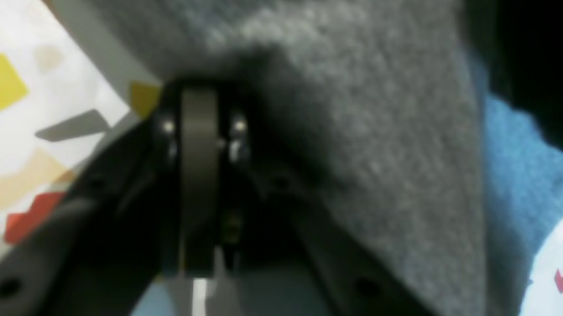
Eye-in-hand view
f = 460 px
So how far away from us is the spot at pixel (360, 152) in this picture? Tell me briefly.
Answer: Around 11.1 centimetres.
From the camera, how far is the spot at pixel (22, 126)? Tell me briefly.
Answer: 9.5 centimetres from the camera.
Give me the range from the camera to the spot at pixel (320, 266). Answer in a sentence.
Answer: I'd say 7.2 centimetres.
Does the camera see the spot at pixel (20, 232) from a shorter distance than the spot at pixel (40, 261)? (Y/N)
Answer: N
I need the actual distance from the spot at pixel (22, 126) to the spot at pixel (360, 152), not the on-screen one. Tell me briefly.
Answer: Just about 7.8 centimetres.
